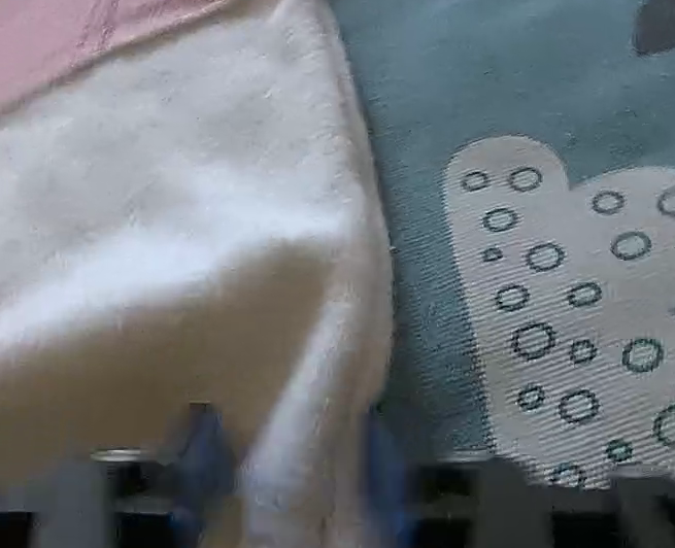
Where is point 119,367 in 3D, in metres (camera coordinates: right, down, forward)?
(-0.051, 0.022, 0.173)

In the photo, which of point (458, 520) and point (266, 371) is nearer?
point (458, 520)

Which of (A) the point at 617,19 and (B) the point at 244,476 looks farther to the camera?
(A) the point at 617,19

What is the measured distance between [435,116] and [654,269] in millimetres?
85

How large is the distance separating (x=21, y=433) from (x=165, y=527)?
0.090 metres

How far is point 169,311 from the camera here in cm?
17.6

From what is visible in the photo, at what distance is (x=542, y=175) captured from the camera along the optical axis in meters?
0.192

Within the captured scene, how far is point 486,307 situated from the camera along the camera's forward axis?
17.4 centimetres

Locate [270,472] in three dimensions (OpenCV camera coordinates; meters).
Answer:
(-0.014, 0.041, 0.155)

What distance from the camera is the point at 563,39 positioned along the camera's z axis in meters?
0.221

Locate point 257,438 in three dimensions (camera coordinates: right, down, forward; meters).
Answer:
(-0.017, 0.036, 0.164)

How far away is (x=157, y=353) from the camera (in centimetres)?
17.3

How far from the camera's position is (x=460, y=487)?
0.331 ft

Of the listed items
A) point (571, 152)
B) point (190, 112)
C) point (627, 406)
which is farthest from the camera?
point (190, 112)

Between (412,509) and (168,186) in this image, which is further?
(168,186)

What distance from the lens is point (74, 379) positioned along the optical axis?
0.172 metres

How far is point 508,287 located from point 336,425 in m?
0.052

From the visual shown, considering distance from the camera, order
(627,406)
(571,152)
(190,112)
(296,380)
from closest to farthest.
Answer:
(627,406) < (296,380) < (571,152) < (190,112)

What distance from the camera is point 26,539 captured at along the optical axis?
0.275ft

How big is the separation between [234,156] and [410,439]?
0.109 meters

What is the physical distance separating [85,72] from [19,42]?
0.093 m

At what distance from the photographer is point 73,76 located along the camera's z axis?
0.312 meters
